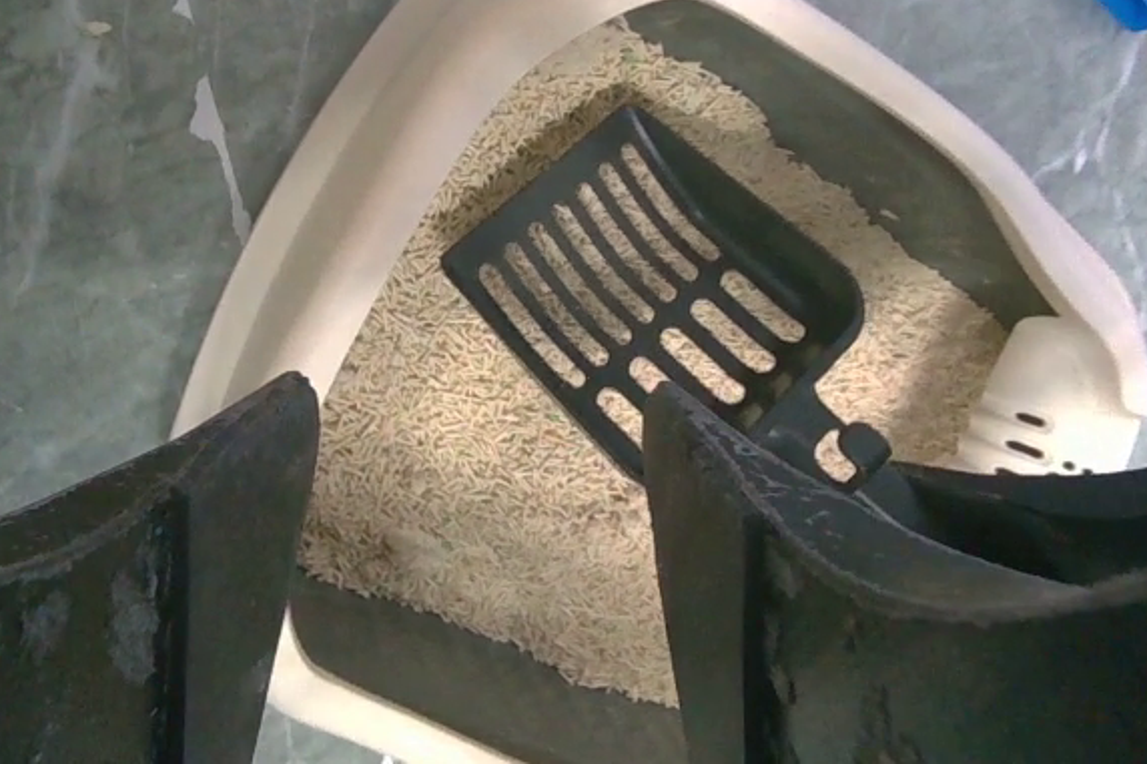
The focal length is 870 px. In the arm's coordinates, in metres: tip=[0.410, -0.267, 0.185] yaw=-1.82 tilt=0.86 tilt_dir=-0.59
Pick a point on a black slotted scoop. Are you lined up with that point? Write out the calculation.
Black slotted scoop: at (642, 281)
Spot straight below the gripper: (320, 292)
Gap right in the image ≈ 0.106 m
Gap up in the image ≈ 0.005 m
Image right, in the arm's axes = (cos(yaw), sin(yaw)) = (cos(-1.82), sin(-1.82)) = (-0.247, -0.969)
Image up, in the arm's axes = (-sin(yaw), cos(yaw)) = (0.969, -0.247)
Move = gap right × image right + gap up × image up = 0.106 × (-0.247, -0.969) + 0.005 × (0.969, -0.247) = (-0.021, -0.104) m
Goal = tip + move = (0.410, -0.267) + (-0.021, -0.104) = (0.389, -0.371) m
Distance to move = √((-0.021)² + (-0.104)²) = 0.106 m
Lined up (within 0.02 m)? 0.106 ≥ 0.02, so no
